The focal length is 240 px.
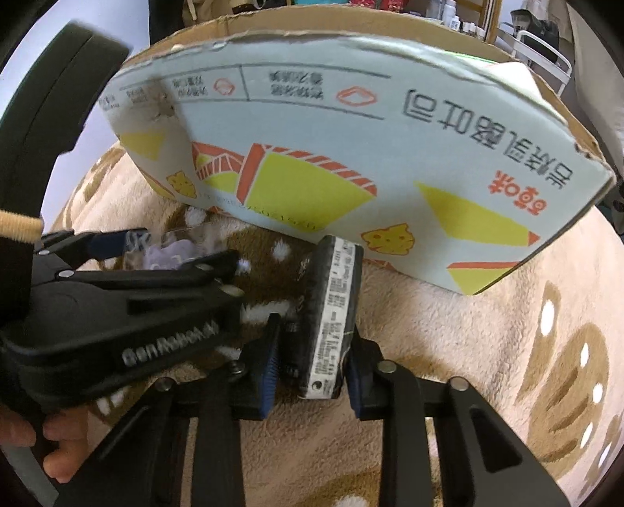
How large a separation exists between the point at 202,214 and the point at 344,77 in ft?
0.464

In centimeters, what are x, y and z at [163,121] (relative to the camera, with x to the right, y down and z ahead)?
(-6.7, -6.1, 8.3)

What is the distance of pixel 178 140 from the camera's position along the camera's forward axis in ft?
0.307

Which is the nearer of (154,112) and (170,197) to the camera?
(154,112)

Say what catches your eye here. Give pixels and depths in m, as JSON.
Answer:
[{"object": "tissue pack", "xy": [331, 312], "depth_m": 0.091}, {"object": "box", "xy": [351, 155], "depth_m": 0.073}]

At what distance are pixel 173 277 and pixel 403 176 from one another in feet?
0.304

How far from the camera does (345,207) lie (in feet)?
0.321

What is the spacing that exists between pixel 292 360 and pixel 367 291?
0.061m

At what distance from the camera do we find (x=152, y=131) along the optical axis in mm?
92

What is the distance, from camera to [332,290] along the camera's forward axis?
0.092 meters

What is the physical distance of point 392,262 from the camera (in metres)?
0.122

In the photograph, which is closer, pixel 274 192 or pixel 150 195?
pixel 274 192

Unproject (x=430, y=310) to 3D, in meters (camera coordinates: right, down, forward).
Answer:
(0.069, 0.033, 0.127)

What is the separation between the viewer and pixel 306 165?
0.085 meters

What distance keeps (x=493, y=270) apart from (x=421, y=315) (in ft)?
0.166

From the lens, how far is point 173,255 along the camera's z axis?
0.138 meters

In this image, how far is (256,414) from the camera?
6.2 cm

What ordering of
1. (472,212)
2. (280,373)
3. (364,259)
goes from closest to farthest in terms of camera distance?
(472,212) < (280,373) < (364,259)
